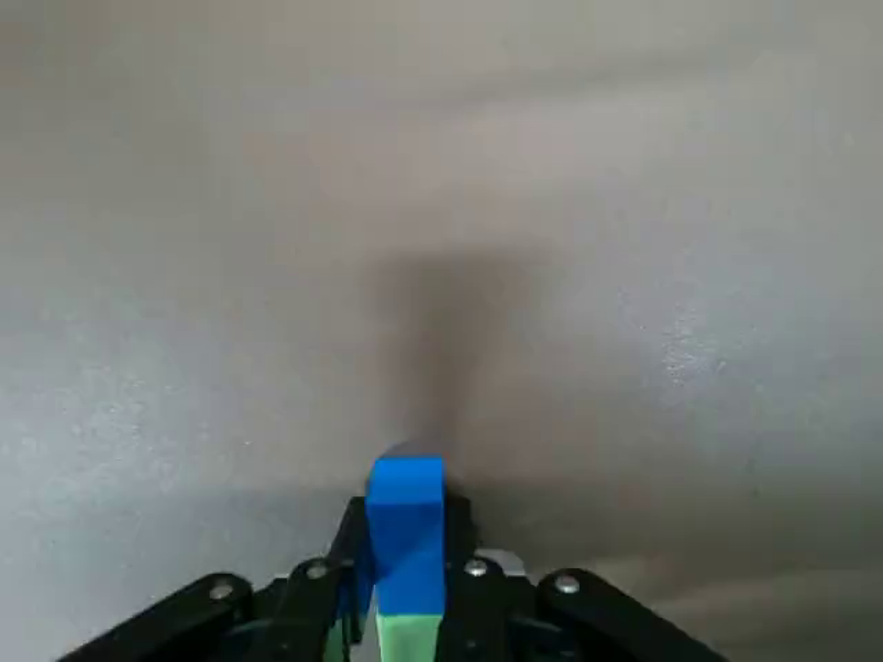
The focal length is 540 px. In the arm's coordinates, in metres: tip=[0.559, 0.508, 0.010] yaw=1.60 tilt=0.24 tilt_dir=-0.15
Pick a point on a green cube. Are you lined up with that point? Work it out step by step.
Green cube: at (404, 640)
Going straight down, the gripper lands at: (414, 520)
Offset right in the image ~ -0.001 m
Offset up in the image ~ -0.018 m
Image right, in the arm's axes = (cos(yaw), sin(yaw)) = (cos(1.60), sin(1.60)) = (-0.029, 1.000)
Image up, in the arm's axes = (-sin(yaw), cos(yaw)) = (-1.000, -0.029)
Move = offset right * image right + offset up * image up = -0.001 * (-0.029, 1.000) + (-0.018) * (-1.000, -0.029) = (0.018, 0.000) m
New position = tip + move = (0.559, 0.508) + (0.018, 0.000) = (0.577, 0.508) m
Distance to move = sqrt(0.018**2 + 0.000**2) = 0.018 m
Lined up (within 0.02 m)? 0.018 < 0.02, so yes
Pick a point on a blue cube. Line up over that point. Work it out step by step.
Blue cube: at (407, 499)
Going straight down, the gripper lands at: (414, 520)
Offset right in the image ~ 0.002 m
Offset up in the image ~ 0.022 m
Image right, in the arm's axes = (cos(yaw), sin(yaw)) = (cos(1.60), sin(1.60)) = (-0.029, 1.000)
Image up, in the arm's axes = (-sin(yaw), cos(yaw)) = (-1.000, -0.029)
Move = offset right * image right + offset up * image up = 0.002 * (-0.029, 1.000) + 0.022 * (-1.000, -0.029) = (-0.022, 0.001) m
New position = tip + move = (0.559, 0.508) + (-0.022, 0.001) = (0.537, 0.509) m
Distance to move = sqrt((-0.022)**2 + 0.001**2) = 0.022 m
Lined up before the move (within 0.02 m)? 0.022 >= 0.02, so no
